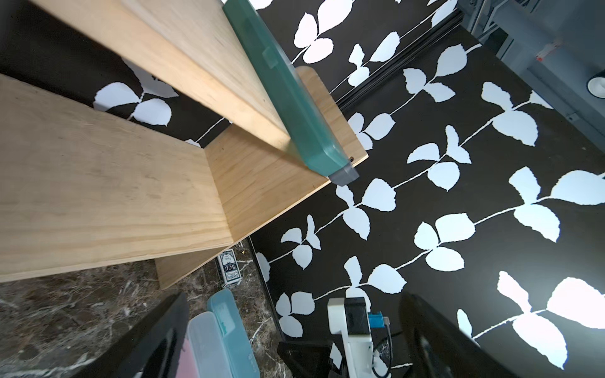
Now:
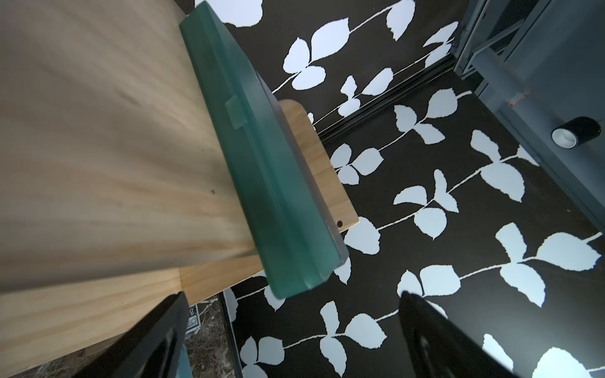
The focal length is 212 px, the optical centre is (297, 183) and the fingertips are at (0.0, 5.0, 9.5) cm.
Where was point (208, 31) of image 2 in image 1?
[245, 8]
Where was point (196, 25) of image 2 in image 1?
[235, 5]
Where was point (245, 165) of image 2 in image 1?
[279, 91]
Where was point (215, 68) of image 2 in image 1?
[251, 31]
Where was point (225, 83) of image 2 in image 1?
[260, 40]
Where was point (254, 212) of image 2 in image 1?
[289, 118]
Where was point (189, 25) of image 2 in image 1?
[229, 6]
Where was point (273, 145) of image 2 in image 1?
[295, 80]
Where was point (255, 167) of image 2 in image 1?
[286, 90]
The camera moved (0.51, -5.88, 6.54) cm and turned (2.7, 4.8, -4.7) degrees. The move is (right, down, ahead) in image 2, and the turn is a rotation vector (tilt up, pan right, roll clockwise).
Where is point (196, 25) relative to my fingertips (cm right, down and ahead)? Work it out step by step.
In image 1: (235, 5)
Lens distortion: small
Without the rotation = (235, 5) rotated by (-2.7, -4.8, 4.7) degrees = (232, 12)
Parallax in x = 232 − 196 = 36 px
Pixels from centre = 232 − 297 = -65 px
Depth = (focal length × move right − pixels from centre × move ahead) ÷ parallax = (212 × 0.51 − (-65) × 6.54) ÷ 36 = (108.12 − (-425.1)) ÷ 36 = 533.22 ÷ 36 = 14.8 cm
Right of the camera ≈ -7.0 cm
Down from the camera ≈ -10.3 cm
Offset = (right, down, depth) − fingertips = (-7.0, -10.3, 14.8) − (0.0, 5.0, 9.5) = (-7.0, -15.3, 5.3) cm
Between the fingers? no
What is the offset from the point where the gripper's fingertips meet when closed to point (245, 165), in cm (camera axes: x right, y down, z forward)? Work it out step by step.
In image 1: (279, 91)
Lens distortion: small, but non-square pixels can throw off triangulation
Estimated depth ≈ 12.1 cm
Right of the camera = (x − centre x) × depth ÷ focal length = (245 − 297) × 12.1 ÷ 212 = -3.0 cm
Down from the camera = (y − centre y) × depth ÷ focal length = (165 − 183) × 12.1 ÷ 212 = -1.0 cm
Offset = (right, down, depth) − fingertips = (-3.0, -1.0, 12.1) − (0.0, 5.0, 9.5) = (-3.0, -6.0, 2.6) cm
Between the fingers? no
